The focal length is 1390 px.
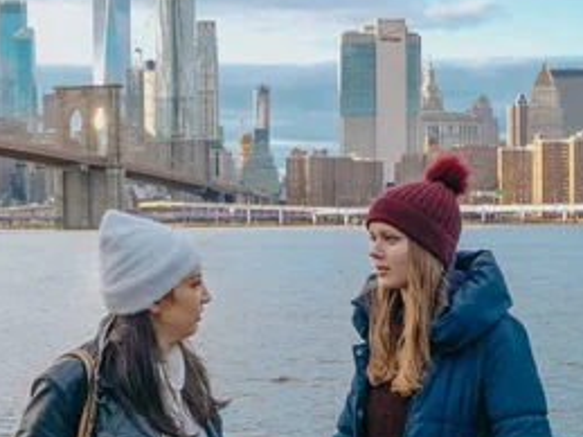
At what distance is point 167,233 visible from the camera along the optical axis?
2.67 meters

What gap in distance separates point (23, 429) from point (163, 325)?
335mm

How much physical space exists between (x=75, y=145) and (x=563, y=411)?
6509cm

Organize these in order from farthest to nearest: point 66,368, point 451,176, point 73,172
point 73,172
point 451,176
point 66,368

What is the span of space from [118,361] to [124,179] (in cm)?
7117

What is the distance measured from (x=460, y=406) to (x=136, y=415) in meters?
0.63

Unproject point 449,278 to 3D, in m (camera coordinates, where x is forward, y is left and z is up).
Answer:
(2.78, -0.31, -0.12)

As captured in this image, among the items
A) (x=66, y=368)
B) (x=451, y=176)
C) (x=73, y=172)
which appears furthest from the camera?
(x=73, y=172)

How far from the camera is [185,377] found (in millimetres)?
2666

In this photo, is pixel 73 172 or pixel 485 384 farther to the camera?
pixel 73 172

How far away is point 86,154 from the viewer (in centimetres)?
7182

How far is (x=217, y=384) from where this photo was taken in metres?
17.3

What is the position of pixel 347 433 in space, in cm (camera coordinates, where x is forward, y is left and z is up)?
(291, -12, -45)

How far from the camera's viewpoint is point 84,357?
8.20 ft

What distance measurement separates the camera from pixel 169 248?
2.62m

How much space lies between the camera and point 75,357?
2505 millimetres

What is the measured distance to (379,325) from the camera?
9.23ft

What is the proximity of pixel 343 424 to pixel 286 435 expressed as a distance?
33.5 ft

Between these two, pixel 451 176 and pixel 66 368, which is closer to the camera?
pixel 66 368

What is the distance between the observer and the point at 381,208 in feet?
9.19

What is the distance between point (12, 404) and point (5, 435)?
255cm

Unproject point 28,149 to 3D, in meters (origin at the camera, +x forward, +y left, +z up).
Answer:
(59.75, 11.36, 2.97)
